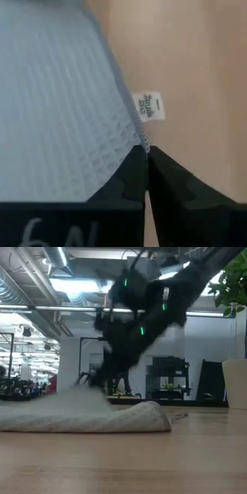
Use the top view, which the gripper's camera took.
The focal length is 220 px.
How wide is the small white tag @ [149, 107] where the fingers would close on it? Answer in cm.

2.1

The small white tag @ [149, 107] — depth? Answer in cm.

17.2

